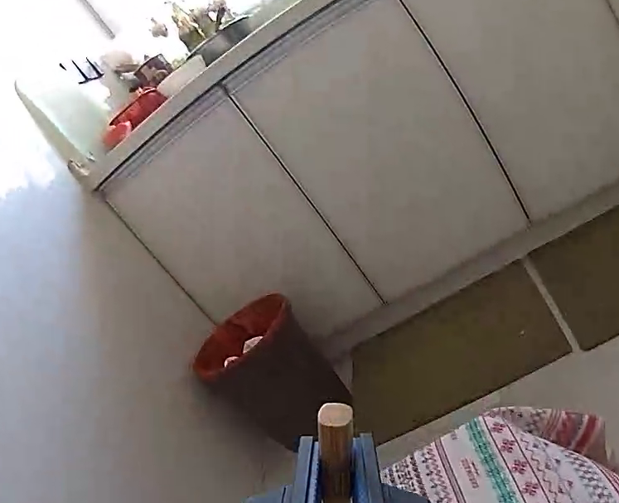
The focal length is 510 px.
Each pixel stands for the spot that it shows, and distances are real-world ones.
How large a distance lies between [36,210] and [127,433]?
494 mm

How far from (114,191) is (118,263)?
0.184 metres

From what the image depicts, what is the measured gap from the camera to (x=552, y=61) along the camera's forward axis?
0.941 meters

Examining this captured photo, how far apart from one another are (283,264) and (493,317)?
1.638ft

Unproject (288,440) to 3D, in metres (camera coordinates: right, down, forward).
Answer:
(-0.050, 0.430, 1.113)

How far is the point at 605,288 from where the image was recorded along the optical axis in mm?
916

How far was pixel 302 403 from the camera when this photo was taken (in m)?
1.067

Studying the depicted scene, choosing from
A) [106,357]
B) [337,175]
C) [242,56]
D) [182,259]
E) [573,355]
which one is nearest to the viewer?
[573,355]

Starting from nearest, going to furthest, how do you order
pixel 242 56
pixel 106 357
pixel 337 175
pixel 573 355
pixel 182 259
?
pixel 573 355, pixel 106 357, pixel 242 56, pixel 337 175, pixel 182 259

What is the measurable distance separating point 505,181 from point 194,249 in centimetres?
73.9

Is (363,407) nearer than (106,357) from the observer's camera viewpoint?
No

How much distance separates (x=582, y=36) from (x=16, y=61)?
1337 millimetres

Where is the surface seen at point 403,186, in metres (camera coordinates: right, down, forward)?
(0.204, -0.144, 1.104)

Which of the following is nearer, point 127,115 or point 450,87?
point 450,87

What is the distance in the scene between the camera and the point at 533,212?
1.106m

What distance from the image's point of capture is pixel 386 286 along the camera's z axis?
1.221 metres

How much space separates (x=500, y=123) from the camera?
1.016m

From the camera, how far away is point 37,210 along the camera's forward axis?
95.6cm

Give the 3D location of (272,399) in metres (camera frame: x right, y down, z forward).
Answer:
(-0.080, 0.310, 1.042)

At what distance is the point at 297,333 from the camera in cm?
106.4

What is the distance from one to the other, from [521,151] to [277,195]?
549mm

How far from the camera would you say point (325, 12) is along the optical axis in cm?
95.1

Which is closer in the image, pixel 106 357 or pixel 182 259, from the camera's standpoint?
pixel 106 357
